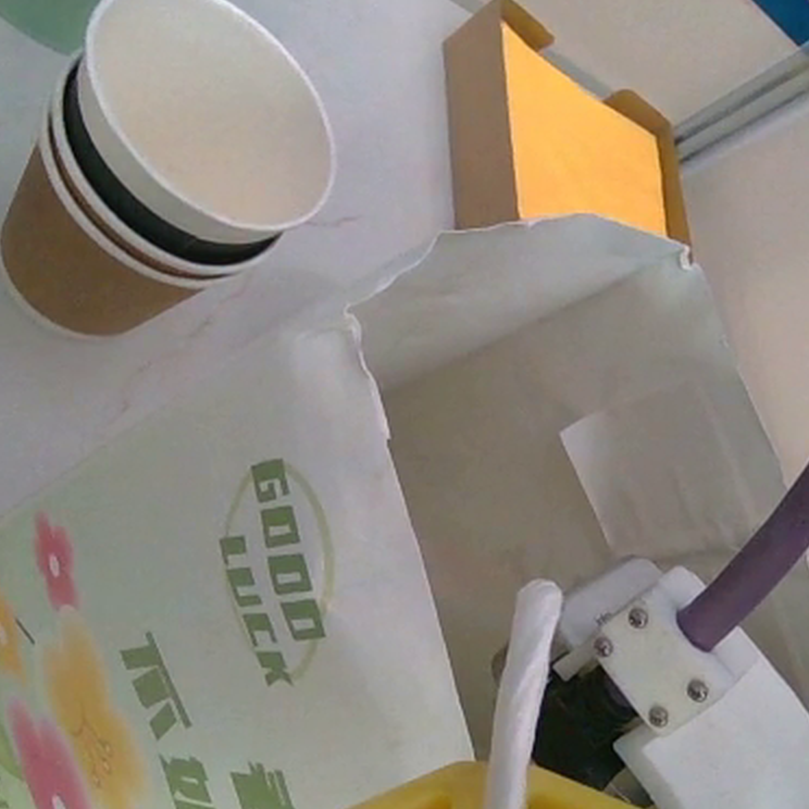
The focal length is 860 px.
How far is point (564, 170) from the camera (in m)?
0.605
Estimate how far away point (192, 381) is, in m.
0.398
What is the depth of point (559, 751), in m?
0.156
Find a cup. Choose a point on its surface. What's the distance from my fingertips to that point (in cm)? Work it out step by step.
Where the fingertips would meet: pixel (489, 808), depth ~ 9.4 cm
Cup: pixel (205, 122), depth ~ 32.5 cm
Ahead = object depth - fingertip depth = 32.5 - 9.4 = 23.1 cm
Right of the fingertips ~ -10.5 cm
Down from the fingertips ~ -17.6 cm
Straight-line distance = sqrt(ahead**2 + right**2 + down**2) = sqrt(23.1**2 + (-10.5)**2 + (-17.6)**2) = 30.9 cm
